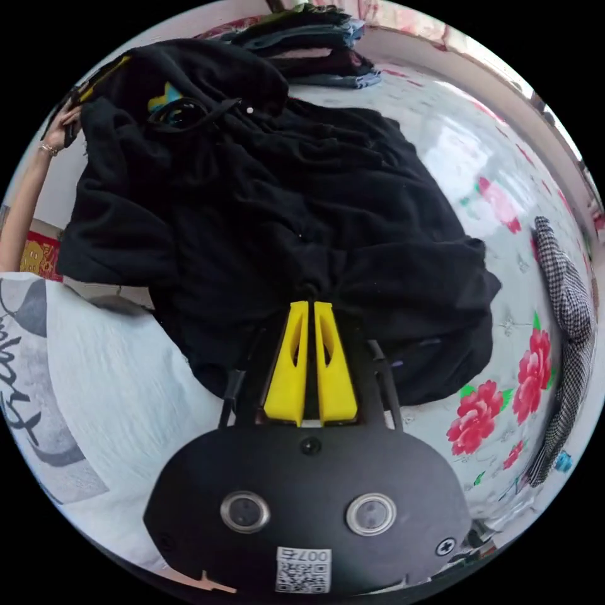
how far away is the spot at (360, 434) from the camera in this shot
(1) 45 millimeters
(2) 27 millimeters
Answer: (1) 45 millimeters
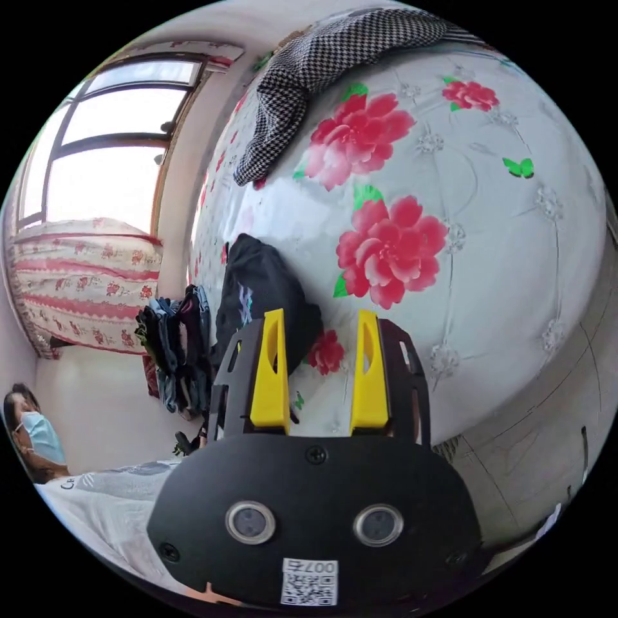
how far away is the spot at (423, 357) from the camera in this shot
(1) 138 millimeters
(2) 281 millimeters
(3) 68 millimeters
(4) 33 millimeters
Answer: (1) 138 millimeters
